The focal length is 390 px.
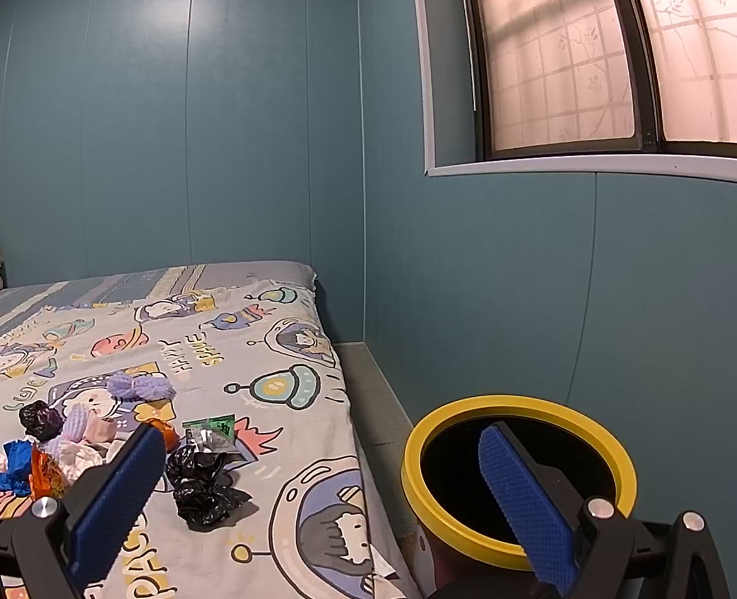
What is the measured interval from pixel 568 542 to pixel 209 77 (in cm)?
203.9

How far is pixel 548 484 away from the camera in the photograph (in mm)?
84

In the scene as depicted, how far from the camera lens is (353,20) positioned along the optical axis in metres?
1.63

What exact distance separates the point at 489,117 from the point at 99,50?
192.0cm

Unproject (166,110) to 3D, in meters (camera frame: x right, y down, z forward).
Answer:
(-0.953, -0.945, 1.545)

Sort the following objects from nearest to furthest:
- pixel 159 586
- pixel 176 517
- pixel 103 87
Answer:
pixel 159 586 < pixel 176 517 < pixel 103 87

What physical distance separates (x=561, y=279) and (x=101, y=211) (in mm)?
1978

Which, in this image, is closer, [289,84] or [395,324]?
[395,324]

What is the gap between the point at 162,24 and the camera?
4.596 ft

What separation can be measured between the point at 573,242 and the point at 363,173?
1.46 meters

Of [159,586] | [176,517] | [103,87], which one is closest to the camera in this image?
[159,586]

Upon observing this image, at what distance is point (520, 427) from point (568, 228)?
1.020 feet

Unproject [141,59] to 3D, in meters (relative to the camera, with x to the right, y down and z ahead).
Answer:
(-1.094, -1.240, 1.430)

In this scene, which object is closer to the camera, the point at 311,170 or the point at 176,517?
the point at 176,517

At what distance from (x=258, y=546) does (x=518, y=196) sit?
69.1cm

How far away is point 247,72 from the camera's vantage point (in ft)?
5.22

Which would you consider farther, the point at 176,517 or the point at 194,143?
the point at 194,143

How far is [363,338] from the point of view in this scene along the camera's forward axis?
2.08m

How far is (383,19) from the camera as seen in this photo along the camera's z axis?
50.85 inches

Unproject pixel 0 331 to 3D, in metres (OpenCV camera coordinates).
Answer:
(-1.235, 0.096, 0.866)

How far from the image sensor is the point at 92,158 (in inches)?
59.08

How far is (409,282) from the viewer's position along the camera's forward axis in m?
1.35

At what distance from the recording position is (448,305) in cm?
103.4
